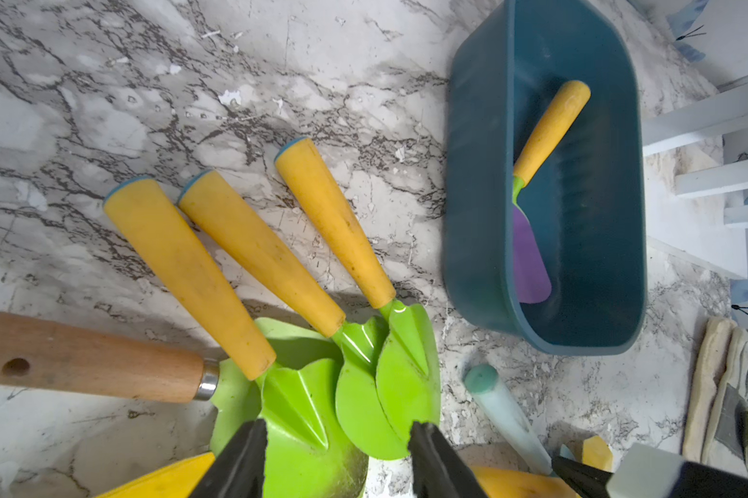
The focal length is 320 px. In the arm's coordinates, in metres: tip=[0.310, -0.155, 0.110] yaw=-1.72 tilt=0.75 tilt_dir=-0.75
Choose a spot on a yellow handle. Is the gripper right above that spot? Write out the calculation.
Yellow handle: at (299, 162)
Going straight down, the gripper lands at: (269, 384)
Offset right in the picture ≈ 0.013 m
Offset up in the picture ≈ 0.107 m
Picture right, in the arm's axes = (cos(yaw), sin(yaw)) = (cos(-1.72), sin(-1.72)) = (-0.149, -0.989)
Picture up, in the arm's axes = (-sin(yaw), cos(yaw)) = (0.989, -0.149)
Move = offset right · picture right + offset up · picture up = 0.013 · (-0.149, -0.989) + 0.107 · (0.989, -0.149) = (0.104, -0.029) m
Target = tip + move = (0.310, -0.155) + (0.104, -0.029) = (0.414, -0.184) m
Length of the move = √(0.104² + (-0.029)²) = 0.108 m
Lined up (within 0.02 m)? 0.108 ≥ 0.02, so no
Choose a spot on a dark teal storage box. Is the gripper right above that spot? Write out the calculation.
Dark teal storage box: at (545, 40)
Going straight down, the gripper lands at: (269, 384)
Offset right in the picture ≈ 0.222 m
Offset up in the picture ≈ 0.239 m
Picture right, in the arm's axes = (cos(yaw), sin(yaw)) = (cos(-1.72), sin(-1.72)) = (-0.149, -0.989)
Picture up, in the arm's axes = (-sin(yaw), cos(yaw)) = (0.989, -0.149)
Move = offset right · picture right + offset up · picture up = 0.222 · (-0.149, -0.989) + 0.239 · (0.989, -0.149) = (0.203, -0.255) m
Target = tip + move = (0.310, -0.155) + (0.203, -0.255) = (0.513, -0.410) m
Length of the move = √(0.203² + (-0.255)²) = 0.326 m
Lined up (within 0.02 m)? 0.326 ≥ 0.02, so no
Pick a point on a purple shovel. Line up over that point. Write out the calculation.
Purple shovel: at (532, 280)
Going straight down, the gripper lands at: (269, 384)
Offset right in the picture ≈ 0.219 m
Offset up in the picture ≈ 0.052 m
Picture right, in the arm's axes = (cos(yaw), sin(yaw)) = (cos(-1.72), sin(-1.72)) = (-0.149, -0.989)
Picture up, in the arm's axes = (-sin(yaw), cos(yaw)) = (0.989, -0.149)
Move = offset right · picture right + offset up · picture up = 0.219 · (-0.149, -0.989) + 0.052 · (0.989, -0.149) = (0.019, -0.224) m
Target = tip + move = (0.310, -0.155) + (0.019, -0.224) = (0.329, -0.379) m
Length of the move = √(0.019² + (-0.224)²) = 0.225 m
Lined up before moving (within 0.02 m)? 0.225 ≥ 0.02, so no
